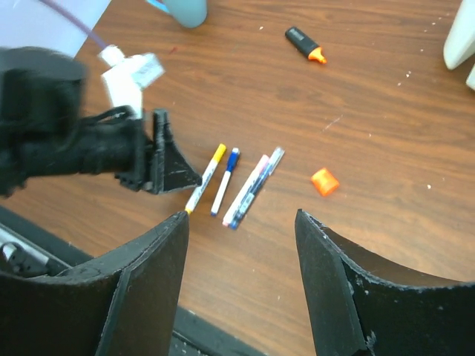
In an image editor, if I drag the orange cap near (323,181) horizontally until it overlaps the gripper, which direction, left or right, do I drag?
Left.

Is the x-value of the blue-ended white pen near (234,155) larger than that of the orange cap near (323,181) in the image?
No.

